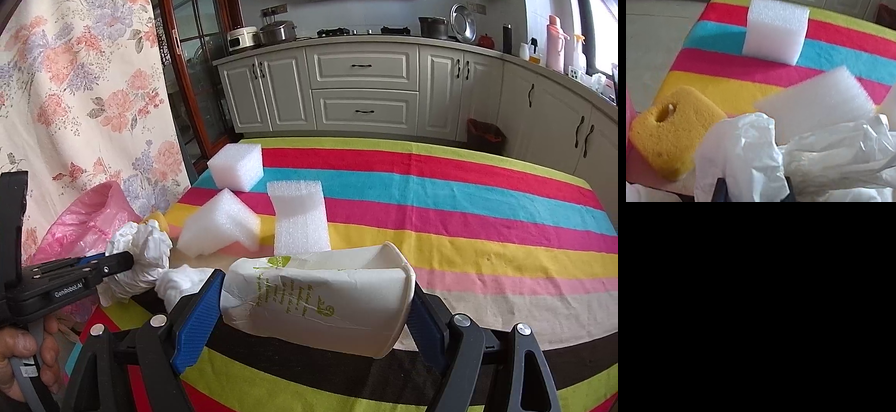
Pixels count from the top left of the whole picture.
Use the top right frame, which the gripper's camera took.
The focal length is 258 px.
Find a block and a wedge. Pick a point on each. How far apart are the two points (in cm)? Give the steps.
Block: at (776, 31), depth ≈ 26.0 cm
Wedge: at (818, 103), depth ≈ 19.7 cm
Difference in the image plane ≈ 8.7 cm
Depth difference = 26.0 - 19.7 = 6.3 cm
Straight-line distance = √(difference in the image plane² + depth difference²) = √(8.7² + 6.3²) = 10.7 cm
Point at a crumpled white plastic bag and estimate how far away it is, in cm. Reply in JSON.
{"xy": [822, 158], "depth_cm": 12.4}
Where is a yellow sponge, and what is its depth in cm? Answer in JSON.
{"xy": [676, 132], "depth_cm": 17.8}
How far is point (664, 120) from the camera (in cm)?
19.1
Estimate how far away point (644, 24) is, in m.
1.398
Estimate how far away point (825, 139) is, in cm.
13.0
